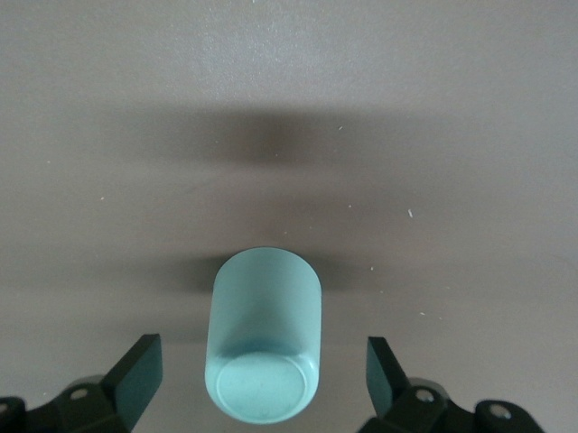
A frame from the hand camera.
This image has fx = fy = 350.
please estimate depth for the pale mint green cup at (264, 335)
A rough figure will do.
0.16 metres.
